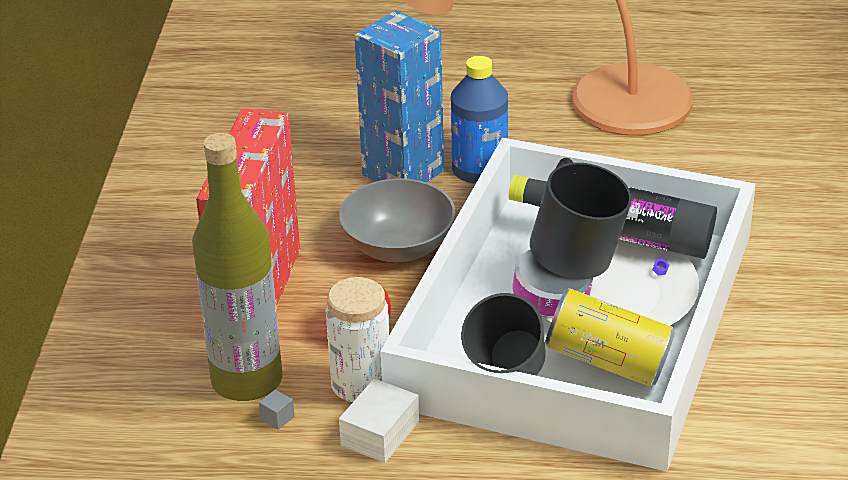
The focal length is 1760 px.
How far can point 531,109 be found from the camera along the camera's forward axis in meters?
2.250

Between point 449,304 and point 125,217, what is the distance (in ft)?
1.389

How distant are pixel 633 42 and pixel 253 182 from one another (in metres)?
0.611

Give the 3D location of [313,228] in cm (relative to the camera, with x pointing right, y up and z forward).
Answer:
(-13.0, 1.3, 206.2)

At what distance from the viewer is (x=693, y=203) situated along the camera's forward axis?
194.9cm

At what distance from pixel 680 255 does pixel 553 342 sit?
0.242 m

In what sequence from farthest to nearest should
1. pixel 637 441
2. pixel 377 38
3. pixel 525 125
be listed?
pixel 525 125, pixel 377 38, pixel 637 441

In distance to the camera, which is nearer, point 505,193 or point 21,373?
point 505,193

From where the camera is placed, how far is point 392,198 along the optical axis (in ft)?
6.759

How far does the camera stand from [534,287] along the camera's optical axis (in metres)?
1.873

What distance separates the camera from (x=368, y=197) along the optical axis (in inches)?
80.72

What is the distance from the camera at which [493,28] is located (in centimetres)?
241.1

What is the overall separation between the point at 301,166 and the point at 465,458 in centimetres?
54.6

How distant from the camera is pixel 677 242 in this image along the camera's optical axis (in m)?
1.941

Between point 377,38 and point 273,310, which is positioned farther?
point 377,38

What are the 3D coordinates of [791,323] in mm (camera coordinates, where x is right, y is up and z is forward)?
(398, -91, 1906)

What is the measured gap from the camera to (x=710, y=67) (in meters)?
2.318
